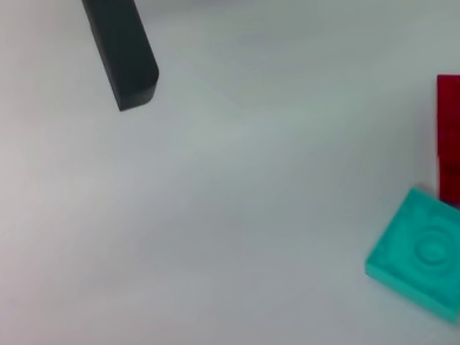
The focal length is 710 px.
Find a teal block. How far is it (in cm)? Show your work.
Location: (431, 253)
Opposite edges: (407, 298), (452, 208)
Apparent size = √((452 − 407)² + (298 − 208)²) = 101 px
True size ≈ 3.2 cm
Depth = focal length × true size ÷ apparent size = 710 × 3.2 ÷ 101 = 22.5 cm
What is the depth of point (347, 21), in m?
0.295
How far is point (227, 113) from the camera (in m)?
0.271
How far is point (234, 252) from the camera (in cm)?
23.7
